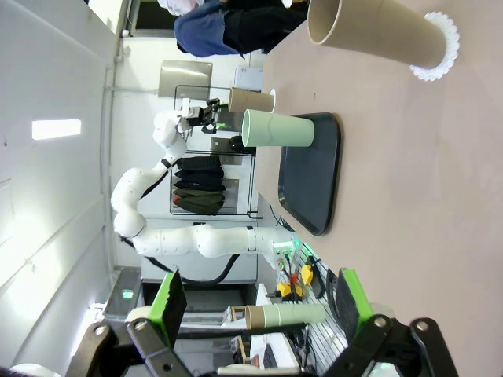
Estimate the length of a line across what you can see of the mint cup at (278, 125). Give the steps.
True size: about 7.1 cm
Opposite edges: (278, 114), (278, 145)
Size in pixels = 145 - 114 = 31 px
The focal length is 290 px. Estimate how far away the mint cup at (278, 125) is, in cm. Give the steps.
Depth = focal length * true size / size in pixels = 290 * 7.1 / 31 = 66.4 cm
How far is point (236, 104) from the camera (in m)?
0.962
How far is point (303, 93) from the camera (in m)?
0.705
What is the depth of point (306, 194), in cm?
67.7
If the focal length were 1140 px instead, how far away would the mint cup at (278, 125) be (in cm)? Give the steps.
Depth = focal length * true size / size in pixels = 1140 * 7.1 / 31 = 261.1 cm
